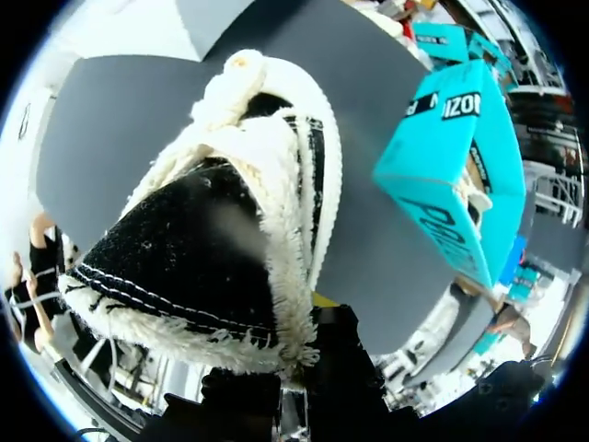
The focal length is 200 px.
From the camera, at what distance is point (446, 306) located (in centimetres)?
157.1

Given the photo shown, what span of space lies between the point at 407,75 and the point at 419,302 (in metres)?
0.528

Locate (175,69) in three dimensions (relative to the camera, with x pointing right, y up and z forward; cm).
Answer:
(-17.8, 22.3, 18.7)

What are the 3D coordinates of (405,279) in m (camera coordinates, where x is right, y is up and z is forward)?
(0.243, -0.135, 0.360)

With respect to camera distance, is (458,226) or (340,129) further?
(340,129)

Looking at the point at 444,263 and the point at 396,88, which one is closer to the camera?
the point at 396,88

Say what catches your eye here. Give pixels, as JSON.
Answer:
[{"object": "shoe", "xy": [203, 267]}]

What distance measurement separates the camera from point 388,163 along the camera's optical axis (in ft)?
0.828

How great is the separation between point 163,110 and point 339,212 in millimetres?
308

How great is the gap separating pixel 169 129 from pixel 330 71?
0.829 ft

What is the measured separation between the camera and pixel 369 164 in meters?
0.281

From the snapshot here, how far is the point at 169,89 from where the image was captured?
196 millimetres

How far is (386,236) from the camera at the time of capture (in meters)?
0.320

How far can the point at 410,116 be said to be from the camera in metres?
0.247

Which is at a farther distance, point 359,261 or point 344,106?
point 359,261

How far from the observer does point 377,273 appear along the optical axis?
0.337 meters

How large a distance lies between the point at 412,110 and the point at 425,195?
171 mm

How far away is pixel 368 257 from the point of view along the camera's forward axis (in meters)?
0.323
